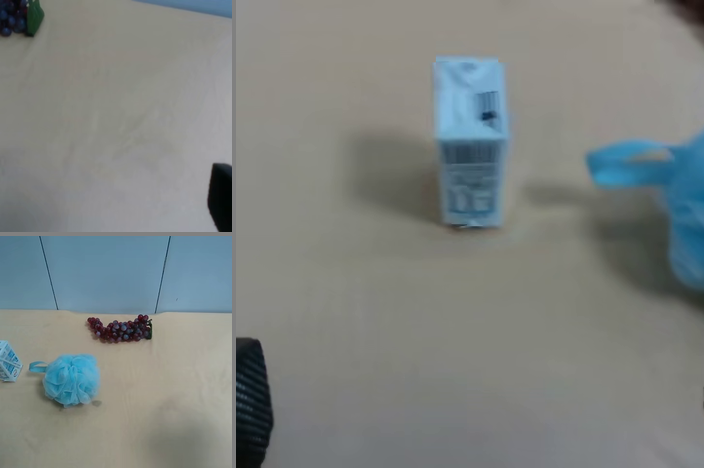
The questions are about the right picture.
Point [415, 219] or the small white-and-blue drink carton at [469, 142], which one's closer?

Out of the small white-and-blue drink carton at [469, 142] and point [415, 219], closest to the camera is the small white-and-blue drink carton at [469, 142].

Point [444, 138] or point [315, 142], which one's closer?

Out of point [315, 142] and point [444, 138], closest to the camera is point [444, 138].

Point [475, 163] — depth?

The camera is separated from point [475, 163] by 35.5 cm.

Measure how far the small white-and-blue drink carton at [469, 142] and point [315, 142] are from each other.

The 3D distance between the small white-and-blue drink carton at [469, 142] and point [315, 142] comes to 17.5 cm.

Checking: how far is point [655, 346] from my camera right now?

Along the camera's viewing axis, point [655, 346] is 38.3 cm out.

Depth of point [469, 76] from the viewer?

From where the picture was taken, point [469, 76] is about 36.1 cm away.

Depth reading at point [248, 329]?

From the lens, point [248, 329] is about 38.1 cm away.

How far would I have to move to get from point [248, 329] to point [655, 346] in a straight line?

The distance separating point [248, 329] and point [655, 346] is roughly 26.0 cm.

